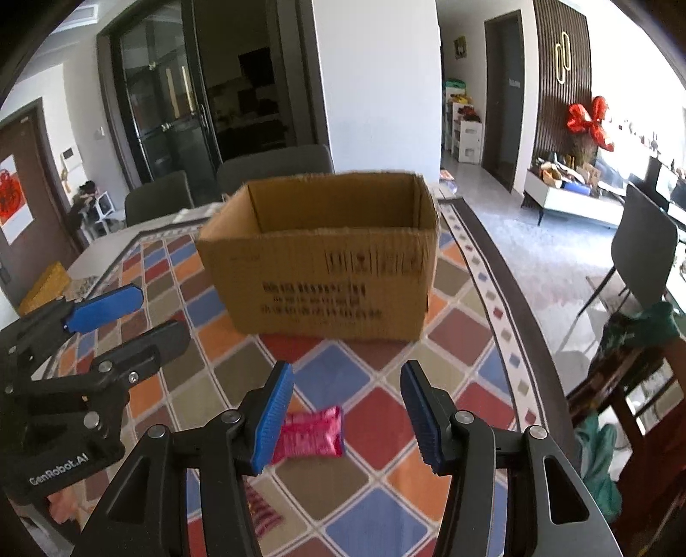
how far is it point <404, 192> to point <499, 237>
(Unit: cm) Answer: 177.4
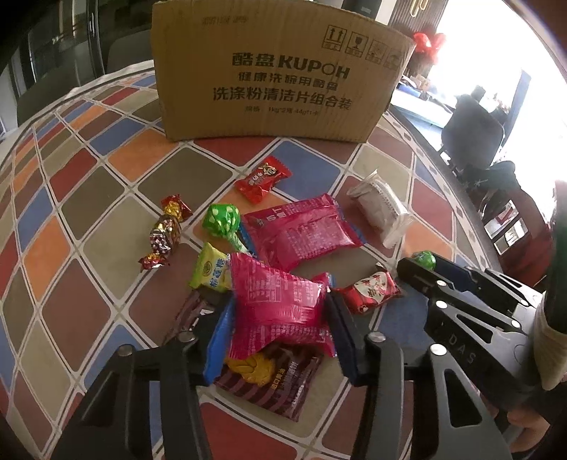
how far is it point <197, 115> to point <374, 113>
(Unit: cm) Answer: 18.2
